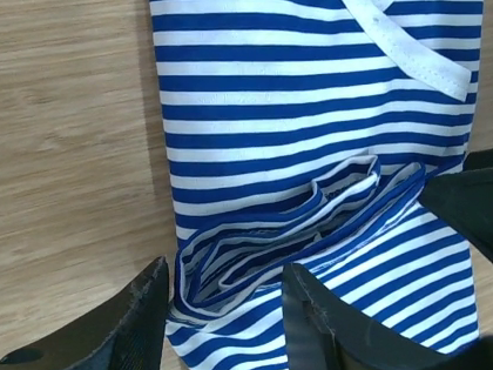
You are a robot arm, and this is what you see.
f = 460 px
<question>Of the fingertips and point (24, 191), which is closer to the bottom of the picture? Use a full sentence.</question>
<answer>The fingertips are closer to the bottom edge than point (24, 191).</answer>
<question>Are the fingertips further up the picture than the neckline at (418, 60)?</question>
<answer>No.</answer>
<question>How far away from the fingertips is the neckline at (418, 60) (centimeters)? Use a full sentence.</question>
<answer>The straight-line distance between the gripper tips and the neckline at (418, 60) is 11.0 centimeters.</answer>
